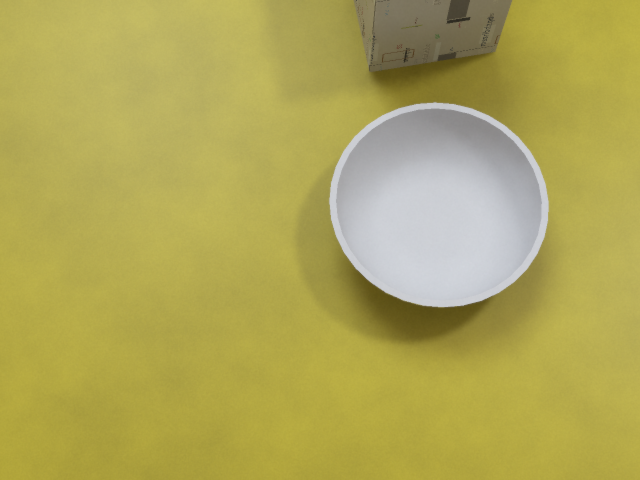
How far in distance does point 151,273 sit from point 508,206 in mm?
171

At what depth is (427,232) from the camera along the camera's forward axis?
1.530 ft

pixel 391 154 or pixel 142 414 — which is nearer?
pixel 142 414

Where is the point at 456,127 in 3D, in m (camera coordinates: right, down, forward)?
(0.065, -0.053, 0.468)

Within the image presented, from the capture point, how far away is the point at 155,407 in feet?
1.46

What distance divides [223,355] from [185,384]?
0.02m

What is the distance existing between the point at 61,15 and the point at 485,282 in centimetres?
25.7

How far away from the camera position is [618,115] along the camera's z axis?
491 mm

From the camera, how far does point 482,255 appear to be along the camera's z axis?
0.46 m

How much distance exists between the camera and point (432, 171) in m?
0.48

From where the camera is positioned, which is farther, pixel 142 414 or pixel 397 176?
pixel 397 176

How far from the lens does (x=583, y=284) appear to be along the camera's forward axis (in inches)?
18.20

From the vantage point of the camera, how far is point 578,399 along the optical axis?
445mm

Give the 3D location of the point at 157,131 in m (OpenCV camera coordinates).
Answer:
(-0.081, -0.054, 0.488)

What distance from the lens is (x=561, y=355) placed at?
1.480ft

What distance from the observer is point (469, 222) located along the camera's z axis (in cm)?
46.8

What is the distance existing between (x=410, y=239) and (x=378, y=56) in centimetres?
9.3

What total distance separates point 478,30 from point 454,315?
0.14m

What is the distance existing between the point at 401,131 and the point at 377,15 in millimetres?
56

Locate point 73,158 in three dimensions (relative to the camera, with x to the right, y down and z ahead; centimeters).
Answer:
(-12.1, -4.0, 48.4)
